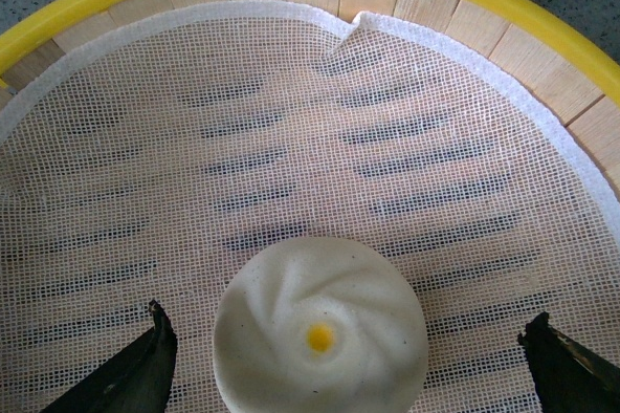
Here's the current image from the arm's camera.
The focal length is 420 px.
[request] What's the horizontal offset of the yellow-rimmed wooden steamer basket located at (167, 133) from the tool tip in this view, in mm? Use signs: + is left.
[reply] +55
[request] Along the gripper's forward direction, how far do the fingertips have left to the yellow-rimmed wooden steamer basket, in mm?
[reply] 59
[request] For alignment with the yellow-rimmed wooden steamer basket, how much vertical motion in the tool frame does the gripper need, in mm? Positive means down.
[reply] -34
